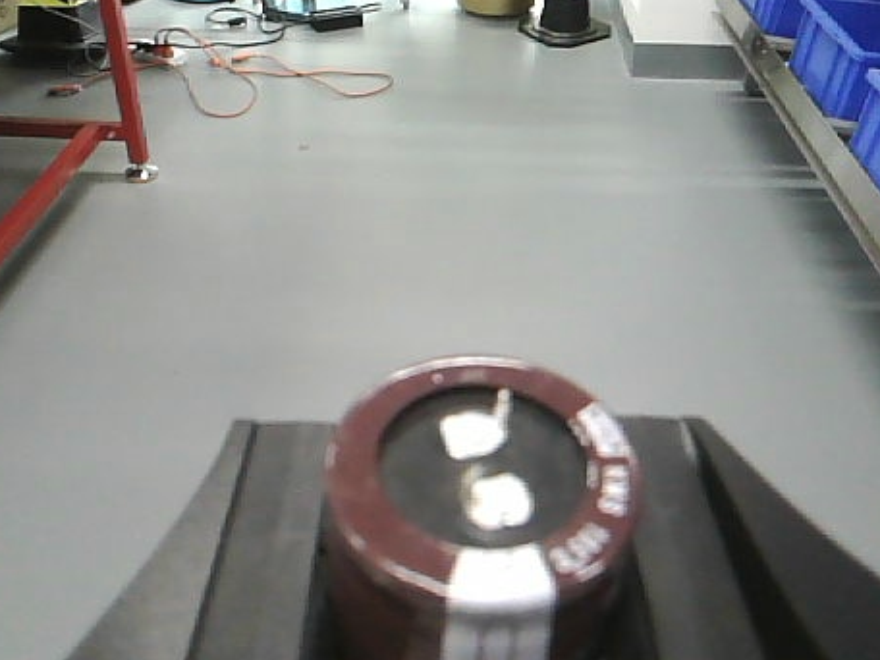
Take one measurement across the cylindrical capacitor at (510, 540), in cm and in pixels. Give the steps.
Physical size ≈ 2.8 cm
Edge pixels: (327, 540), (630, 540)
Size in the image = 630 - 327 = 303 px
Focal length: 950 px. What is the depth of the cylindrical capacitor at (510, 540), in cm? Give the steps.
Depth = focal length * physical size / size in the image = 950 * 2.8 / 303 = 8.8 cm
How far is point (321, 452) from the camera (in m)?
0.11
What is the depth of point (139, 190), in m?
2.37
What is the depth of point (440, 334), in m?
1.87
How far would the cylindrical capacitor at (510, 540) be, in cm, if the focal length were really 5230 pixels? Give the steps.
Depth = focal length * physical size / size in the image = 5230 * 2.8 / 303 = 48.3 cm
